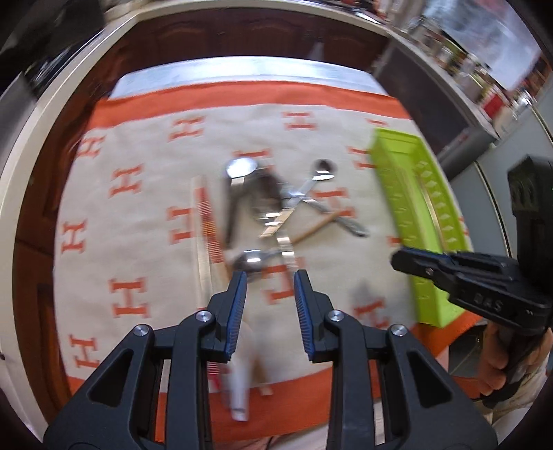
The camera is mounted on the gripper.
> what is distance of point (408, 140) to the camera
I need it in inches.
approx. 11.9 inches
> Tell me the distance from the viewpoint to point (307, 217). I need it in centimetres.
approx. 24.7 centimetres
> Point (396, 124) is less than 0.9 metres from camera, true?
yes
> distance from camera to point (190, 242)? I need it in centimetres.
approx. 21.5 centimetres
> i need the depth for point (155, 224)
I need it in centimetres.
approx. 21.6 centimetres
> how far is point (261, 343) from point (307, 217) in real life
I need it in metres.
approx. 0.149 metres
